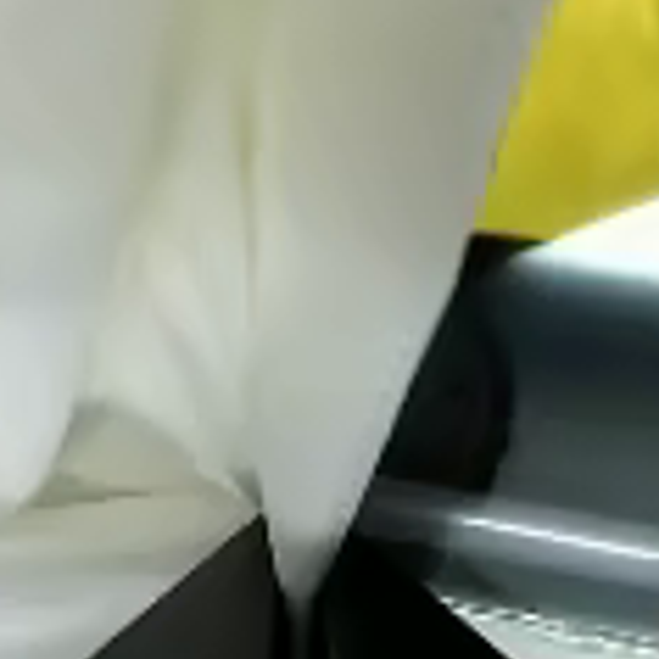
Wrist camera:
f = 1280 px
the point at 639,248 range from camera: 14.4 cm.
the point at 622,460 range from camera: 16.4 cm.
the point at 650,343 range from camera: 15.2 cm.
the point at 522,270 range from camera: 15.0 cm.
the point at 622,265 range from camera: 14.6 cm.
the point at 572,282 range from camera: 14.9 cm.
